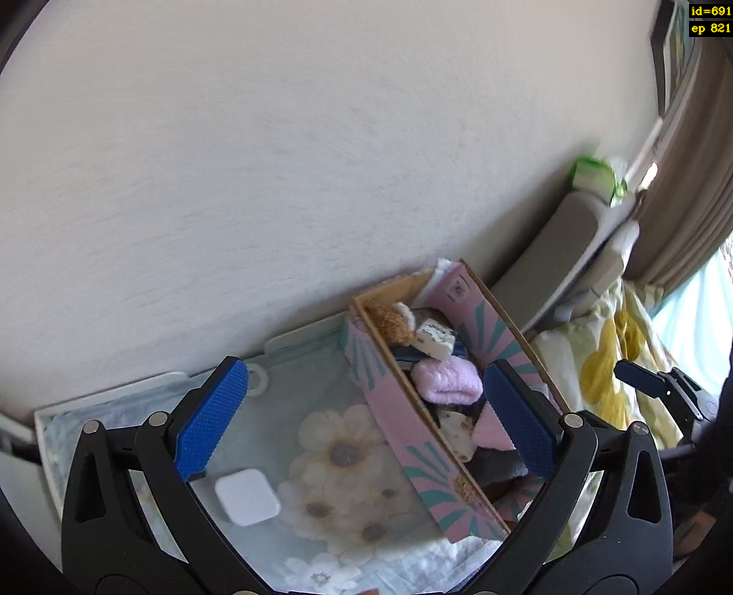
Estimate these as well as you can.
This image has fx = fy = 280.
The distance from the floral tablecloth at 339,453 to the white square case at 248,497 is 0.121 metres.
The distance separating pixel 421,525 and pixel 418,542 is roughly 0.024 metres.
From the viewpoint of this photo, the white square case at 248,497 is 0.236 metres away.
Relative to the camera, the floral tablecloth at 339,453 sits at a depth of 0.294 metres.
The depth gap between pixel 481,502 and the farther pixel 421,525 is 0.058 metres.
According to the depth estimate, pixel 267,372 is 0.322 metres from the camera.
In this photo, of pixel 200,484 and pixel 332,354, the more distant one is pixel 332,354.
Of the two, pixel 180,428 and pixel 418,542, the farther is pixel 418,542.
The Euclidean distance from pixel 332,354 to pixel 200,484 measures 0.236 metres.
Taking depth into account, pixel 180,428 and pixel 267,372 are 0.270 metres apart.
